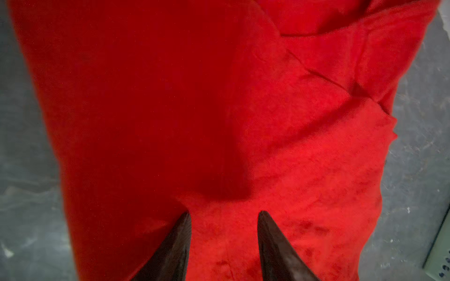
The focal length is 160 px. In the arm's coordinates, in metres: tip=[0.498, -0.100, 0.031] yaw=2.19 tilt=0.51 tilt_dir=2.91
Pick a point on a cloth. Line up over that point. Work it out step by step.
Cloth: at (216, 108)
Where the gripper would land: (220, 220)
Offset right in the picture ≈ -0.002 m
Offset up in the picture ≈ 0.064 m
Picture right, in the arm's axes = (cos(yaw), sin(yaw)) = (cos(2.19), sin(2.19)) = (-0.580, 0.814)
Picture up, in the arm's axes = (-sin(yaw), cos(yaw)) = (-0.814, -0.580)
Move = offset right × picture right + offset up × picture up = -0.002 × (-0.580, 0.814) + 0.064 × (-0.814, -0.580) = (-0.051, -0.039) m
New position = tip + move = (0.498, -0.100) + (-0.051, -0.039) = (0.447, -0.139) m
Distance to move = √((-0.051)² + (-0.039)²) = 0.064 m
Lined up already (within 0.02 m)? 0.064 ≥ 0.02, so no
